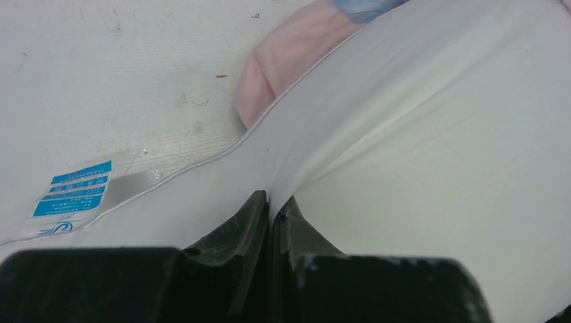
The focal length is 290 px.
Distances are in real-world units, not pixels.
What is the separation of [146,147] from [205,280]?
0.314 metres

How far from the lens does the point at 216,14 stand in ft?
1.164

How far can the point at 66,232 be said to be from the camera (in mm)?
297

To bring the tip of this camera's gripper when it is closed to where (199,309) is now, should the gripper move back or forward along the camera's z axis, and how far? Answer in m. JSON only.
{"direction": "back", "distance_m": 0.104}

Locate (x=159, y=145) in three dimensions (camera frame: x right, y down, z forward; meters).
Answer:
(-0.140, -0.023, 0.326)

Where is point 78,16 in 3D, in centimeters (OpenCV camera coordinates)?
(-22.8, -16.5, 31.9)

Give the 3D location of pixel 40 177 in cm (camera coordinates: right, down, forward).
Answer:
(-25.2, 1.2, 29.7)

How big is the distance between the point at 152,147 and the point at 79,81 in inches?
4.13

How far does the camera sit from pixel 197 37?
1.138 feet

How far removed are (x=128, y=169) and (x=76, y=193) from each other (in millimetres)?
56

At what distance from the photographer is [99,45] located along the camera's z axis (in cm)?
32.2

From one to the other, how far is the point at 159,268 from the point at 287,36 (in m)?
0.363

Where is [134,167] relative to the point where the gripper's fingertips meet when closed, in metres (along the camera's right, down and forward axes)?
(-0.159, -0.014, 0.169)

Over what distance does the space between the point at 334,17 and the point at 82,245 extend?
39.0cm

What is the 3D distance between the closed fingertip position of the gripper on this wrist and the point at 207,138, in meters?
0.212

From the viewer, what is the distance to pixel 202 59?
0.346 meters

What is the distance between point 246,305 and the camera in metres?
0.068

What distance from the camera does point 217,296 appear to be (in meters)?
0.051

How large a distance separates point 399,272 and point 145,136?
339 millimetres

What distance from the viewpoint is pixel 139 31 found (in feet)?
1.091

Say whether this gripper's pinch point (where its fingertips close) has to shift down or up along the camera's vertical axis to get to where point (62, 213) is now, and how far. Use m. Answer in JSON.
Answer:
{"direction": "down", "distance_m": 0.033}

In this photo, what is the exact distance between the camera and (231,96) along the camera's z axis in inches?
13.75
